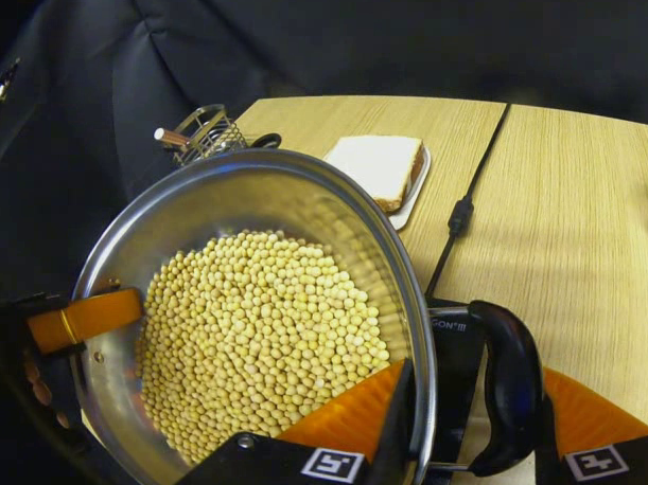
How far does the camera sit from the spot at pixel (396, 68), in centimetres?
I'd say 40.5 centimetres.
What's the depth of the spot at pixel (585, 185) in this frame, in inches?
That's 9.4 inches.
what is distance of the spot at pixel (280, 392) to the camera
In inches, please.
I'd say 7.3 inches.
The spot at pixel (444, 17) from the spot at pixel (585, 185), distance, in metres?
roughly 0.280 metres
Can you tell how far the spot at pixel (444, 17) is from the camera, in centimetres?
Maybe 30.0 centimetres.
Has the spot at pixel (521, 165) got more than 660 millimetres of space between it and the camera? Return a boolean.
False
